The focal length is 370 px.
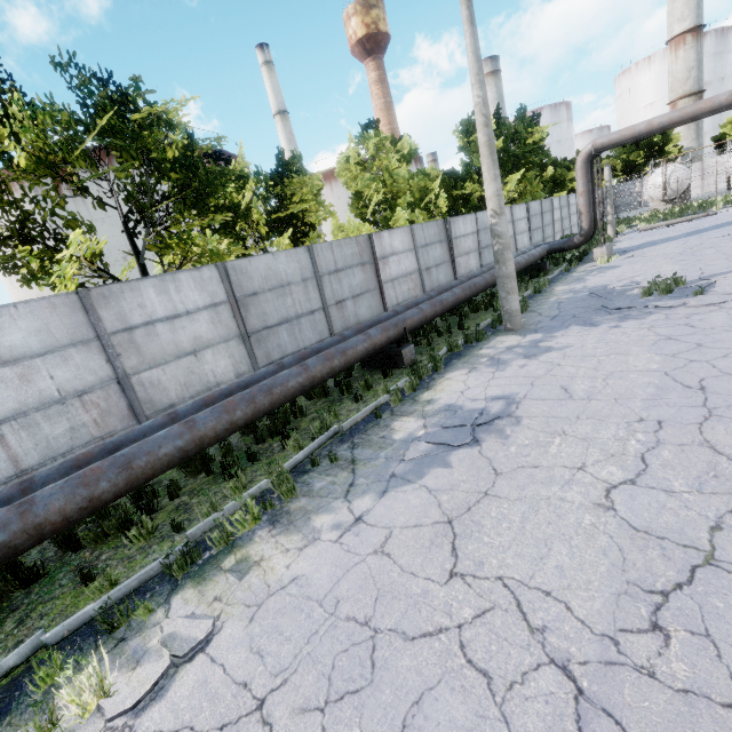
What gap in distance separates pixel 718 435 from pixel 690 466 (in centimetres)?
77

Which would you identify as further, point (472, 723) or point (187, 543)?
point (187, 543)

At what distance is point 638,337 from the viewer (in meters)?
7.62

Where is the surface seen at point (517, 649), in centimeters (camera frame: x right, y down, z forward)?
(112, 209, 270)

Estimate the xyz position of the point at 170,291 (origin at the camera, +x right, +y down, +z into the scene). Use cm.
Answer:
(-435, -167, 817)

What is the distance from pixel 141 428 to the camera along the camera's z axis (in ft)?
19.8

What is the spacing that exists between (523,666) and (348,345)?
249 inches

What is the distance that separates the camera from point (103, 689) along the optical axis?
10.1 feet

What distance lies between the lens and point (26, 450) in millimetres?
6422

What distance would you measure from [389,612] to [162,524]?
3966 millimetres

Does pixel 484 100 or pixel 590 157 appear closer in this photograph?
pixel 484 100

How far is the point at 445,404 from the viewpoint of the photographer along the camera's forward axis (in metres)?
6.95

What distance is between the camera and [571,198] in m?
33.7

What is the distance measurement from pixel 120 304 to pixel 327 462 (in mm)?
5415

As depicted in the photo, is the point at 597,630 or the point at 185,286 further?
the point at 185,286

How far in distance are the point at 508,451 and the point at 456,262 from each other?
14.2m

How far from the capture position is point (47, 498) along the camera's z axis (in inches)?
173

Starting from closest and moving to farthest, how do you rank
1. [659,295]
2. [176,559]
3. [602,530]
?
[602,530]
[176,559]
[659,295]

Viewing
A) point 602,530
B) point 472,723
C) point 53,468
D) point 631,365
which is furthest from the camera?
point 631,365

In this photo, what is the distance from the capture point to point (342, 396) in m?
8.82

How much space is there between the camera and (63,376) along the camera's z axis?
22.3 feet

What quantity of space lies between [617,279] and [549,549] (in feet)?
42.8

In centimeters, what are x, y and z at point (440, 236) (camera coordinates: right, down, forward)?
(343, -594, 1673)
